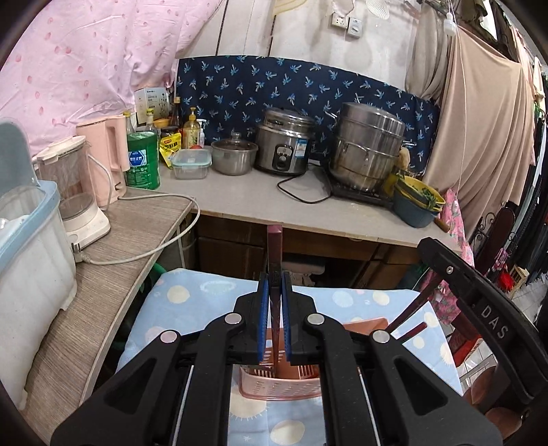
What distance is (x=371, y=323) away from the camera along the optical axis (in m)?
0.23

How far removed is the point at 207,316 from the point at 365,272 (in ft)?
2.47

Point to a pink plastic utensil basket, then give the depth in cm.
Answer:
[281, 388], 19.0 cm

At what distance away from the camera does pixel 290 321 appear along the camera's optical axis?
0.261 ft

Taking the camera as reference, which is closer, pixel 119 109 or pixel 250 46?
pixel 119 109

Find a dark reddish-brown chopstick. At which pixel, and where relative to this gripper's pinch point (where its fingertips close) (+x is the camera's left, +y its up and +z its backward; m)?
(275,247), offset (0.000, 0.023, 0.027)

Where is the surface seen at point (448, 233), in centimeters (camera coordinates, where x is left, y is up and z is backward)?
(-81.7, -5.0, -74.5)

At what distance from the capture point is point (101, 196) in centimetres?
41.5

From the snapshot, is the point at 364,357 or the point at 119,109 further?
the point at 119,109

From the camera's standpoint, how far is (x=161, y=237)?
0.41m

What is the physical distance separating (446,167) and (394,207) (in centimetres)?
51.4

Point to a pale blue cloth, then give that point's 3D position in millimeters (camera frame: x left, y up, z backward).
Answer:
(192, 295), at (165, -145, -381)

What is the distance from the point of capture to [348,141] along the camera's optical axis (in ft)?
2.27

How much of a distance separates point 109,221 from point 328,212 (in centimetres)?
65.1

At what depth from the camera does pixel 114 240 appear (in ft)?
1.20

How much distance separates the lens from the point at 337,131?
73.5cm

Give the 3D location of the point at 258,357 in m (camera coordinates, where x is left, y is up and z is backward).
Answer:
(0.006, -0.049, -0.065)

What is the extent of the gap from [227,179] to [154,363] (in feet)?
2.44

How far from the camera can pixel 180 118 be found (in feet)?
2.74

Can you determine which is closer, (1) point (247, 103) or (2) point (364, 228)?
(2) point (364, 228)
